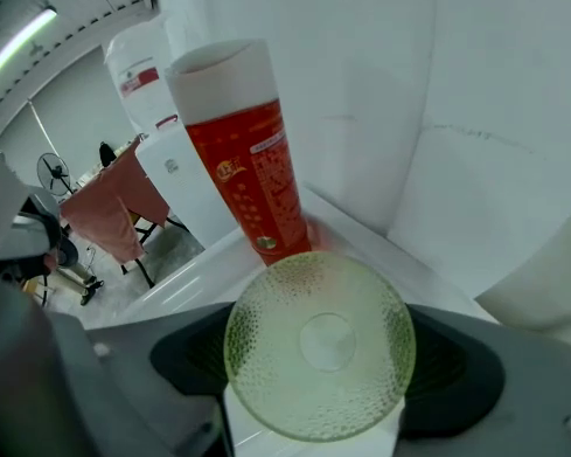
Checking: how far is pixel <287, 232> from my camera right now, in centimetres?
Around 16 cm.

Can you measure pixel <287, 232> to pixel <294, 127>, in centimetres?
I get 13 cm.

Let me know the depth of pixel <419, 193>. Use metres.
Roughly 0.10 m from the viewpoint.

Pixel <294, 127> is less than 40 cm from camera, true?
Yes

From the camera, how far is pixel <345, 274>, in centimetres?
Its depth is about 9 cm.

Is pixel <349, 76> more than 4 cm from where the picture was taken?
Yes

